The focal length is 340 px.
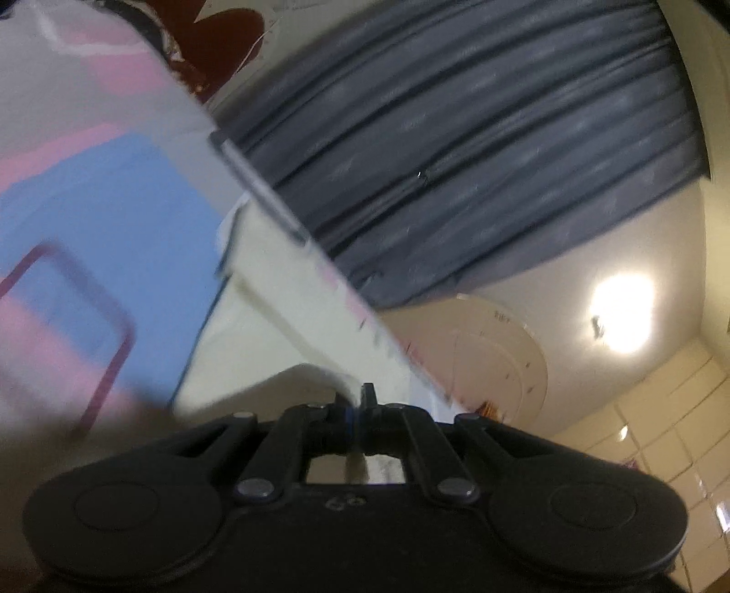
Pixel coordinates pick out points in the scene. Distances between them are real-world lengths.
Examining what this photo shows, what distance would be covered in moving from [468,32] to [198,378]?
4.856 ft

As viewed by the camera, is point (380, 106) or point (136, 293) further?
point (380, 106)

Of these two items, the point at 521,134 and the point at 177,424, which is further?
the point at 521,134

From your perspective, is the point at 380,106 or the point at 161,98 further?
the point at 380,106

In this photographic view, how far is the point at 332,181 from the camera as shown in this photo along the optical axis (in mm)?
1336

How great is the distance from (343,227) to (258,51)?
86.3 centimetres

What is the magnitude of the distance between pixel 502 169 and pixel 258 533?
61.09 inches

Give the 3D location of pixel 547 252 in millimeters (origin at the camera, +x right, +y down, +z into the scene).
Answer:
(937, -297, 1473)

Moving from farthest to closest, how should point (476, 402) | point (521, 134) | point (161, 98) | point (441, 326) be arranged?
point (476, 402)
point (441, 326)
point (521, 134)
point (161, 98)

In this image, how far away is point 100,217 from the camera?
19.4cm

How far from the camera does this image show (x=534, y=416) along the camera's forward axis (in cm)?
232.2

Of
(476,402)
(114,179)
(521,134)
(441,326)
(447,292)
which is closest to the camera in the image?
(114,179)

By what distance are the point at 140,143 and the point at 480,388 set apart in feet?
7.303

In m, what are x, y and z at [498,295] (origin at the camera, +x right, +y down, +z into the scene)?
(0.760, -0.092, 1.717)

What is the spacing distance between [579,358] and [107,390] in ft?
8.312

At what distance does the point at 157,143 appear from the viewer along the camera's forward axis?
0.294m

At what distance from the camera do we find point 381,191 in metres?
1.397

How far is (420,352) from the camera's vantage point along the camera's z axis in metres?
1.909

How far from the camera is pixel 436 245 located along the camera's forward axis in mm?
1470

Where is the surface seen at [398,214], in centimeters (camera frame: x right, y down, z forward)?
(17.5, -42.0, 140.9)

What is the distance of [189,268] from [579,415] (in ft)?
10.158

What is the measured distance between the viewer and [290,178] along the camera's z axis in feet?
4.240

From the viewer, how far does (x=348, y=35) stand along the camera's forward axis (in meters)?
0.961
